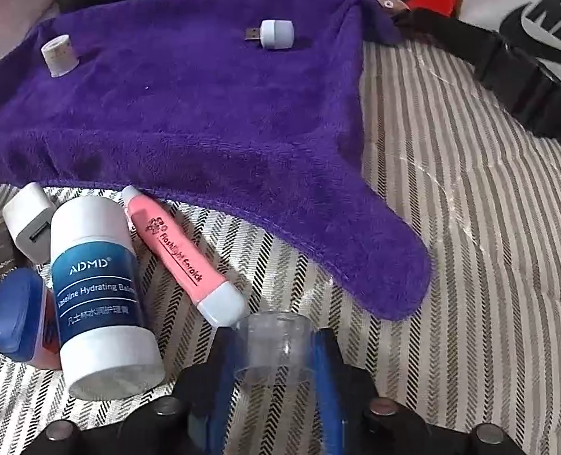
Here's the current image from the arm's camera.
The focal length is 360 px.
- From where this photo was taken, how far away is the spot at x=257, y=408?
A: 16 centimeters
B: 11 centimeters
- B
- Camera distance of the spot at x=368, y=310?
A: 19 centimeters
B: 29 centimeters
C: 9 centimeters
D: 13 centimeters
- D
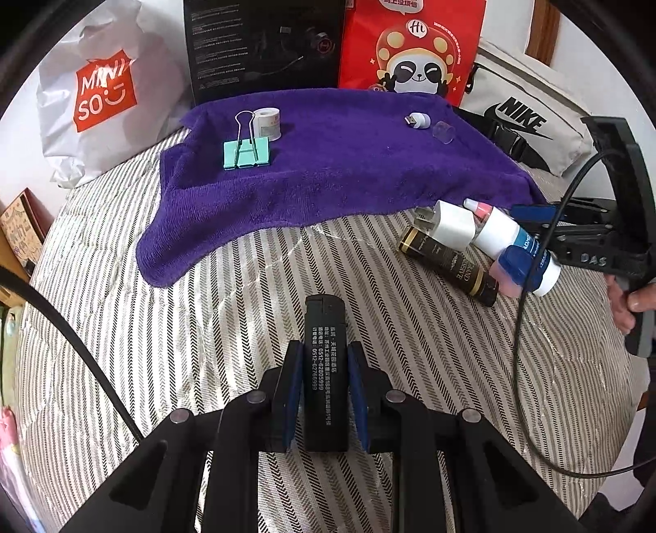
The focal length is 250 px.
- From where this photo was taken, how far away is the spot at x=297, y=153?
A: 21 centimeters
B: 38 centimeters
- A
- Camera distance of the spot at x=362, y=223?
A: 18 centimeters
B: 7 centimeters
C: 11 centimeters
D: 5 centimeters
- A
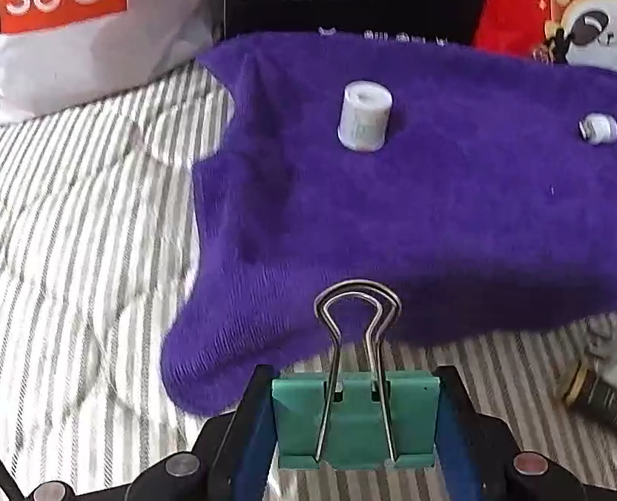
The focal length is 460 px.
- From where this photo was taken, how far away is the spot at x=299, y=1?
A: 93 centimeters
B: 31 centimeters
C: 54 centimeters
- B
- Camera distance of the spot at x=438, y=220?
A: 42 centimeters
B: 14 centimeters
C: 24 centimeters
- C
